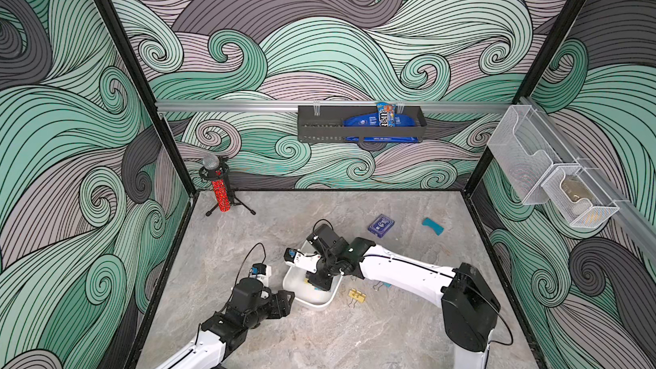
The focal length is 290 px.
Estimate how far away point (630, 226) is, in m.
0.599
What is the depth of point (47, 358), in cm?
60.5
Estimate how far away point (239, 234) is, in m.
1.093
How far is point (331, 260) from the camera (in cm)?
70.2
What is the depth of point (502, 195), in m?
1.065
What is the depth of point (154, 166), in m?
1.015
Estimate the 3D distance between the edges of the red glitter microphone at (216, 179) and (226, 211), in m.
0.130
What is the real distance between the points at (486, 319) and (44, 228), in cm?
87.2
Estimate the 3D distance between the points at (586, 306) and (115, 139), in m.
1.323
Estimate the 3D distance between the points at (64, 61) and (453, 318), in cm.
95.6
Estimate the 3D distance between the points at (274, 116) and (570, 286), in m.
1.018
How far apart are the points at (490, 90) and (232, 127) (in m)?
0.885
